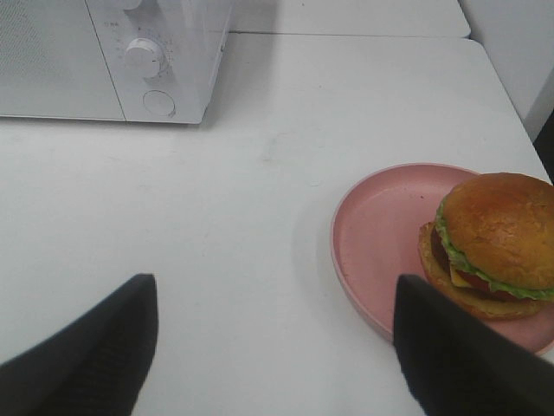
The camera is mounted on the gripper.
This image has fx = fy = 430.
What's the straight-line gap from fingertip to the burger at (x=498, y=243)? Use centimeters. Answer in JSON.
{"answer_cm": 25.1}

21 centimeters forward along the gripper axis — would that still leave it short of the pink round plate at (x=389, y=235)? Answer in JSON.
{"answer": true}

